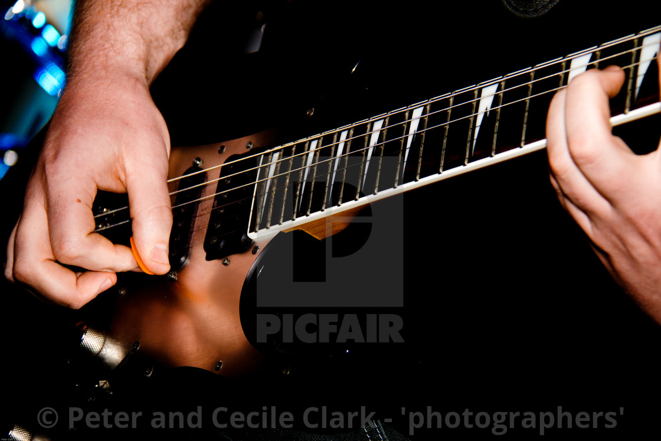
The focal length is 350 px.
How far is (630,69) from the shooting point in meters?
0.50

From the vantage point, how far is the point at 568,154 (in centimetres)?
50

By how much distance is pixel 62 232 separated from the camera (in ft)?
2.22

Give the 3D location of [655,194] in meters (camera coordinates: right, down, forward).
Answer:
(0.43, -0.03, 0.46)

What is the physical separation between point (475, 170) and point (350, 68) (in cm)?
40

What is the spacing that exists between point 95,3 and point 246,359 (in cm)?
113

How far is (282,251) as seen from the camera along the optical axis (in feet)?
2.72

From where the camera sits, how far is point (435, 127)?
642 mm

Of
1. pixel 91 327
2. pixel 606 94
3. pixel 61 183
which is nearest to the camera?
pixel 606 94

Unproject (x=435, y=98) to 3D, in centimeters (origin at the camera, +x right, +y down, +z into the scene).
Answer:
(20, -24, 68)

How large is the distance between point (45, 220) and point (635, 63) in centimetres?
113

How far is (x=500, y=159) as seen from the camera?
0.57 meters

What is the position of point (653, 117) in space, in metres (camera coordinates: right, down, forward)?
(0.47, -0.15, 0.51)

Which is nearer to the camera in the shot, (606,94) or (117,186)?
(606,94)

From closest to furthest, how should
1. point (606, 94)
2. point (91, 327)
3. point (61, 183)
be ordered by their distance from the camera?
point (606, 94) → point (61, 183) → point (91, 327)

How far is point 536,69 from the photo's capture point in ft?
1.89

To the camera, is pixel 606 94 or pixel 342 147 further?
pixel 342 147

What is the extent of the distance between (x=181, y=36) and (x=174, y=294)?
831 mm

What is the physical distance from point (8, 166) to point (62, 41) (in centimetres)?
96

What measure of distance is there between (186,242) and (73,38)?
73 centimetres

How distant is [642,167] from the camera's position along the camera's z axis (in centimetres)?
46

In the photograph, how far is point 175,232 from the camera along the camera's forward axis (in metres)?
0.91

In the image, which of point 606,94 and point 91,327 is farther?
point 91,327
